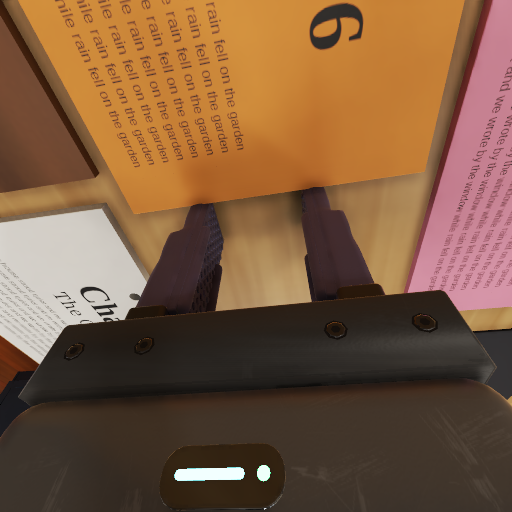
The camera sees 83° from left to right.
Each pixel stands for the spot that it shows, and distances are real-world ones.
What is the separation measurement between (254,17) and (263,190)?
63 millimetres

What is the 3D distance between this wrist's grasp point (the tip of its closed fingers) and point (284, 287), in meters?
0.06

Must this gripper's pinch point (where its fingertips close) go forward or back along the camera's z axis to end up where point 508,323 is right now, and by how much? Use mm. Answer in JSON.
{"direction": "forward", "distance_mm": 63}

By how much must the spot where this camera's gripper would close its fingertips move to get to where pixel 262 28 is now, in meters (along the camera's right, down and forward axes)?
(0.000, -0.054, -0.057)

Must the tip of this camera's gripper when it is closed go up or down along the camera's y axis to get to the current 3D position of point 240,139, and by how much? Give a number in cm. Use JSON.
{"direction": "up", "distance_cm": 2.7}

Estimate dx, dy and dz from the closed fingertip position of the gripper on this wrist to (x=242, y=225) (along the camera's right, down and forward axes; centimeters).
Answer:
(-0.9, 0.5, 0.6)

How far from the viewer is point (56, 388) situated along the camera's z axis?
61 millimetres

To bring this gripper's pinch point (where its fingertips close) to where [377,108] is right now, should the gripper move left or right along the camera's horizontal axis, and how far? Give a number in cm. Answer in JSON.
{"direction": "right", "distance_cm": 4.5}

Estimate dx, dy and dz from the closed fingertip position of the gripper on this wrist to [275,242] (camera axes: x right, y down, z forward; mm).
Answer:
(9, 14, 14)

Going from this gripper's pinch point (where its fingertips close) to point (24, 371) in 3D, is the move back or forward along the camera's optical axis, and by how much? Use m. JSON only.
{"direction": "forward", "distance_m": 1.980}

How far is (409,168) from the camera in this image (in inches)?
5.01

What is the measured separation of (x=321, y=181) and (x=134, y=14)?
0.300ft

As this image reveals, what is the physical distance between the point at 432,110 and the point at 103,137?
13.3 centimetres

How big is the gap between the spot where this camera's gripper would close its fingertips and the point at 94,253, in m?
0.10

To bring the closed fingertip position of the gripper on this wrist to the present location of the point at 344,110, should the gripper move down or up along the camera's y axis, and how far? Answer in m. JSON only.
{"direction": "up", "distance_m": 0.035}

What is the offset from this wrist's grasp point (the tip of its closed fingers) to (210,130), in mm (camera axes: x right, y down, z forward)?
(-21, -30, -34)

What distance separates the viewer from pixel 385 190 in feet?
0.47

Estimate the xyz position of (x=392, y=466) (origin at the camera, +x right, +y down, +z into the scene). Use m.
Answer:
(0.019, 0.030, 0.041)

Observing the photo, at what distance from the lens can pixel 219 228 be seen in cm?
15.3

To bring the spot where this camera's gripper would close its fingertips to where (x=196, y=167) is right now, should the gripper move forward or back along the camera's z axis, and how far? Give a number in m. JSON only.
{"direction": "back", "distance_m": 0.024}
